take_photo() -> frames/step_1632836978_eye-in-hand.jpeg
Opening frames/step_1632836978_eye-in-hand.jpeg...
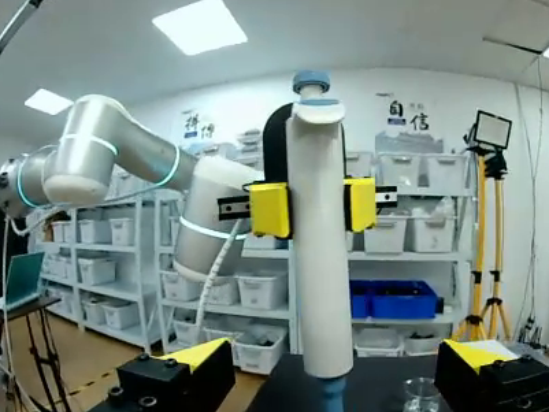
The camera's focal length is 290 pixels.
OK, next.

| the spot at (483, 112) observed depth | 1.3 m. |
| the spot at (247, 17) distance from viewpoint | 1.9 m. |
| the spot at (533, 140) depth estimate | 1.8 m. |
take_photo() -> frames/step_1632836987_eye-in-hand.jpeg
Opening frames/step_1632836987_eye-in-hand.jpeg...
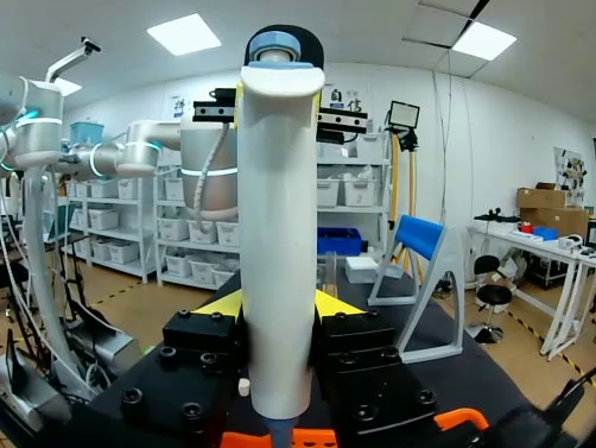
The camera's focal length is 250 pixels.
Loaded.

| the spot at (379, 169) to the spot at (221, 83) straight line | 2.2 m. |
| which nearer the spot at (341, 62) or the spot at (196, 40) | The spot at (196, 40). |
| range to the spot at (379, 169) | 2.5 m. |
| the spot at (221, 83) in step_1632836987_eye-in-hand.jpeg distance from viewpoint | 2.7 m. |
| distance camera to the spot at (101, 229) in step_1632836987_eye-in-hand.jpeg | 2.5 m. |
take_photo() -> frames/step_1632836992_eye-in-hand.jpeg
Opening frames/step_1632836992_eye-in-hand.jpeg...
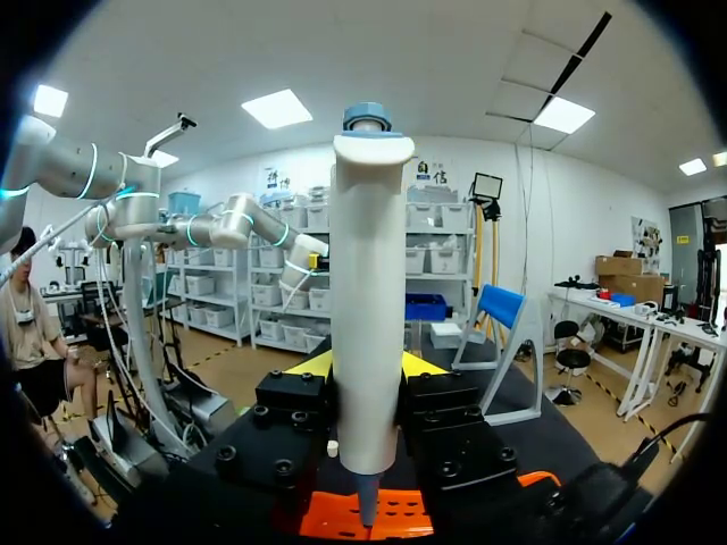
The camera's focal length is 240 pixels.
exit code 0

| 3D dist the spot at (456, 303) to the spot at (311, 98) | 2.7 m. |
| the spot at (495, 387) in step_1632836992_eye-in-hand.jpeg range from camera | 0.4 m. |
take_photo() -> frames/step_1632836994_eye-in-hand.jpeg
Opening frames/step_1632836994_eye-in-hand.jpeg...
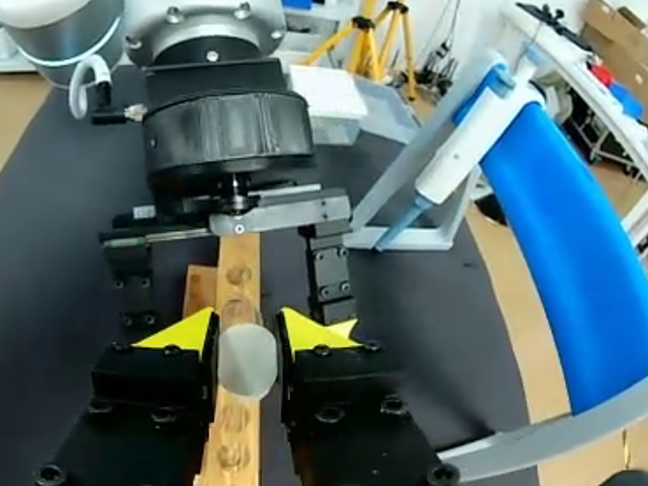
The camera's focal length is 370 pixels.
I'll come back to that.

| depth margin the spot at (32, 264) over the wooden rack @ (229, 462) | 0.1 m. |
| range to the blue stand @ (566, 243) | 0.2 m. |
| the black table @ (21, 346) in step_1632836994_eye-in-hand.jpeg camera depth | 0.3 m. |
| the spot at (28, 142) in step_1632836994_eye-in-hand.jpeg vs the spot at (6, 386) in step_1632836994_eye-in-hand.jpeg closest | The spot at (6, 386) in step_1632836994_eye-in-hand.jpeg. |
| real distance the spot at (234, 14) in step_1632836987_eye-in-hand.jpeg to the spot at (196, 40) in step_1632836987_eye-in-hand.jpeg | 0.6 m. |
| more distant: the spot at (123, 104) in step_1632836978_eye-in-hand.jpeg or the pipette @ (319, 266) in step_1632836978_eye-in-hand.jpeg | The spot at (123, 104) in step_1632836978_eye-in-hand.jpeg. |
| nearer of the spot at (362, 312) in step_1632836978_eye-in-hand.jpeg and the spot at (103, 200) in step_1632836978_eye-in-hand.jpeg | The spot at (103, 200) in step_1632836978_eye-in-hand.jpeg. |
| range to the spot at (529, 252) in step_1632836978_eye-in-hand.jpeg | 1.8 m. |
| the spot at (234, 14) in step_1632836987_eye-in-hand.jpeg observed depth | 1.6 m. |
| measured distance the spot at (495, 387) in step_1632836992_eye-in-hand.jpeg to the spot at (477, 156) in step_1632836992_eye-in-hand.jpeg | 2.9 m. |
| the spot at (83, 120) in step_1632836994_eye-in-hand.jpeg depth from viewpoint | 0.5 m. |
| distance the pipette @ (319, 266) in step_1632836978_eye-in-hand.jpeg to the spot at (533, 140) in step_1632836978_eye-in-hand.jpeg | 3.0 m. |
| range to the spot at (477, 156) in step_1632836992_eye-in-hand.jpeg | 2.5 m. |
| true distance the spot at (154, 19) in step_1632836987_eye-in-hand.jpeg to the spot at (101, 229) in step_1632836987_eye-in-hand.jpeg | 2.6 m. |
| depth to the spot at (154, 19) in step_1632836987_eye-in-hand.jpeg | 1.4 m. |
